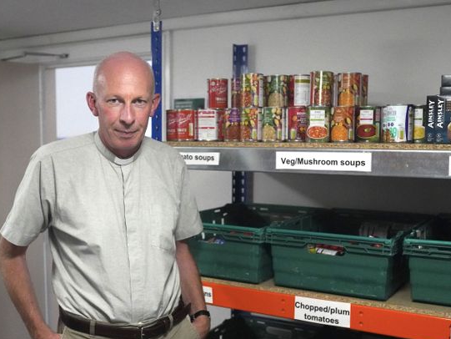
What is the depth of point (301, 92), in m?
1.87
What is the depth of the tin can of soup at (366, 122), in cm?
175.1
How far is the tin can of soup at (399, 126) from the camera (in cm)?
170.0
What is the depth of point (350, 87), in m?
1.80
